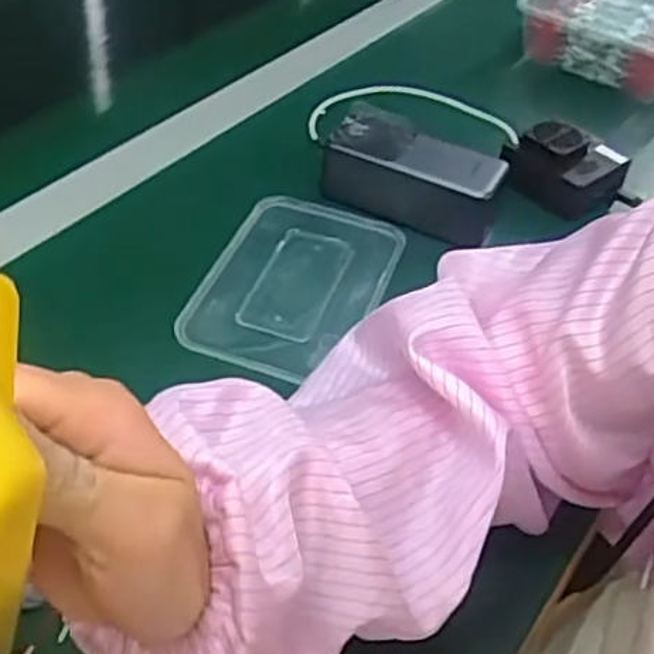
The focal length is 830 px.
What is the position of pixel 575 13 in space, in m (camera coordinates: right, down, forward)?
(0.234, -0.296, 0.782)

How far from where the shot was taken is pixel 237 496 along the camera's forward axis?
257 millimetres

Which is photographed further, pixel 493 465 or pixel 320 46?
pixel 320 46

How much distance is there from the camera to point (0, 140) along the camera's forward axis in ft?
2.925

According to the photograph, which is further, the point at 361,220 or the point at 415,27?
the point at 415,27

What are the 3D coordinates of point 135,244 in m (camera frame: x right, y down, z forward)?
(-0.148, -0.064, 0.630)

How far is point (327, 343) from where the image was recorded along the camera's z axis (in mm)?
526

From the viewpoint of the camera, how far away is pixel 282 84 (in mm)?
747

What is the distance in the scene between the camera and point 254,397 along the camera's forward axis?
0.324m

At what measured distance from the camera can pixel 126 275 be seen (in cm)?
65.0

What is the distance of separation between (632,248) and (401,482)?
132 millimetres

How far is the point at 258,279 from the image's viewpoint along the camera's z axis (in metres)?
0.559

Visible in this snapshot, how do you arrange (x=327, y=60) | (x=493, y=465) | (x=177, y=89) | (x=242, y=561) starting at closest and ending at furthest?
(x=242, y=561), (x=493, y=465), (x=327, y=60), (x=177, y=89)

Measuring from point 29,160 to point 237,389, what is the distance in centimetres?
69.8

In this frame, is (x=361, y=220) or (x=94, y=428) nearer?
(x=94, y=428)

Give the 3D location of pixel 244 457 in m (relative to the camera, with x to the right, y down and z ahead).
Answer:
(-0.030, 0.047, 0.296)

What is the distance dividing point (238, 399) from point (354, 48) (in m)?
0.574

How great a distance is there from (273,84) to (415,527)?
50.9 cm

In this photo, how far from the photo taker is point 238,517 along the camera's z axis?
25.5cm

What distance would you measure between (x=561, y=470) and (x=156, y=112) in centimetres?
77.7

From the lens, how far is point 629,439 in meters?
0.364

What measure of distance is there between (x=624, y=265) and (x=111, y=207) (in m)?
0.391

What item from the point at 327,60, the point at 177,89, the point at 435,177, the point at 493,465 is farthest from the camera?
the point at 177,89
